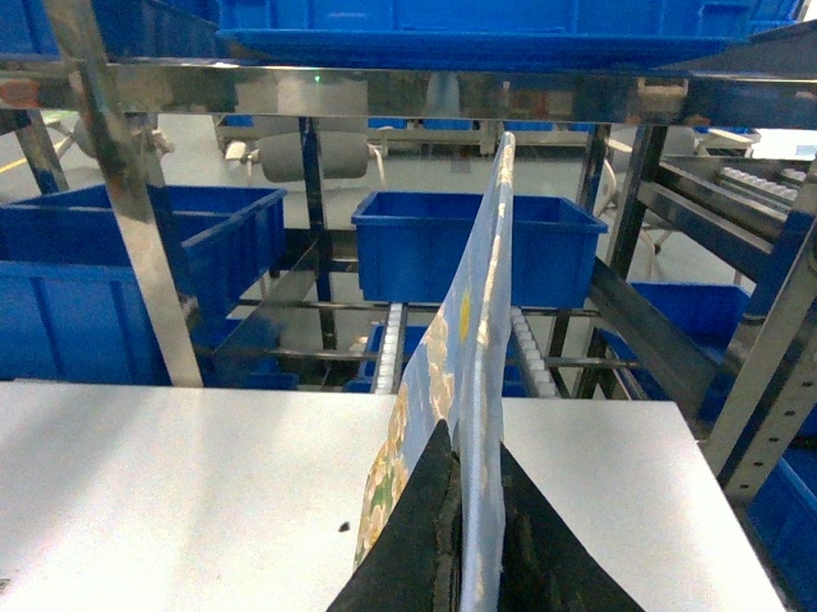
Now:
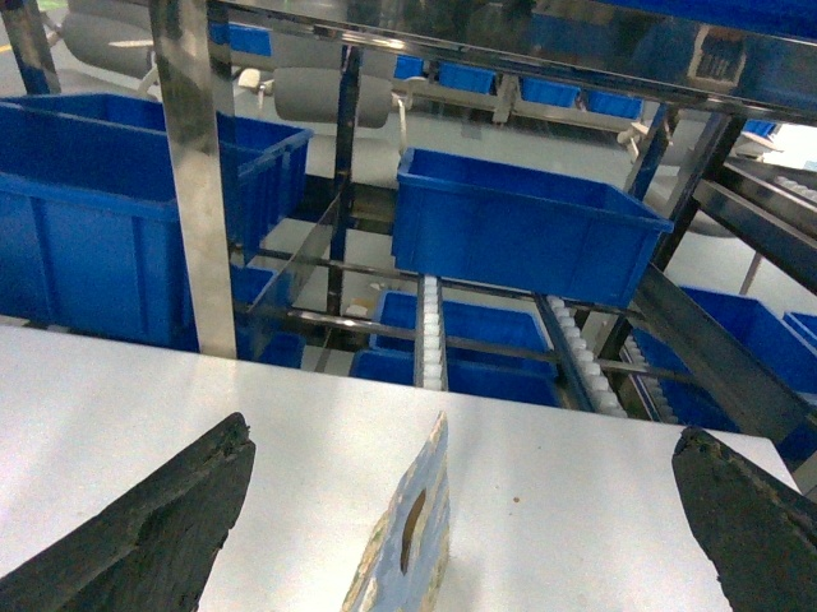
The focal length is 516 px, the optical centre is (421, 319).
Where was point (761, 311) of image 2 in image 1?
[740, 295]
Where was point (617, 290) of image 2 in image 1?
[568, 293]
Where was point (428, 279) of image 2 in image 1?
[394, 306]
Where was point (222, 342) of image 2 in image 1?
[189, 375]
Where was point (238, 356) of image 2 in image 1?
[205, 385]
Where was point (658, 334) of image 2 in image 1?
[612, 328]
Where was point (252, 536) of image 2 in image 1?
[207, 523]
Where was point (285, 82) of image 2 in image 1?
[269, 149]
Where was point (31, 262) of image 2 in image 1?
[36, 329]
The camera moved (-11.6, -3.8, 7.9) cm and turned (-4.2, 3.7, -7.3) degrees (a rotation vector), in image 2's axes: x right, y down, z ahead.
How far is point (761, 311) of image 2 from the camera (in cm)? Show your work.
Match in image 1: (740, 295)
Lens distortion: small
With the camera's turn undone = (740, 295) rotated by (4.2, -3.7, 7.3) degrees = (699, 296)
Parallax in x = 699 - 761 = -62 px
Pixels from centre = 699 - 421 = 278 px
Depth = (focal length · move right - pixels from centre · move ahead) / parallax = (516 · (-11.6) - 278 · 7.9) / (-62) = (-5985.6 - 2196.2) / (-62) = -8181.8 / (-62) = 132.0 cm
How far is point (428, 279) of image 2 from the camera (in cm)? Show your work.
Match in image 1: (394, 306)
Lens distortion: small
With the camera's turn undone = (394, 306) rotated by (4.2, -3.7, 7.3) degrees = (365, 262)
Parallax in x = 365 - 428 = -63 px
Pixels from centre = 365 - 421 = -56 px
Depth = (focal length · move right - pixels from centre · move ahead) / parallax = (516 · (-11.6) - (-56) · 7.9) / (-63) = (-5985.6 - (-442.4)) / (-63) = -5543.2 / (-63) = 88.0 cm
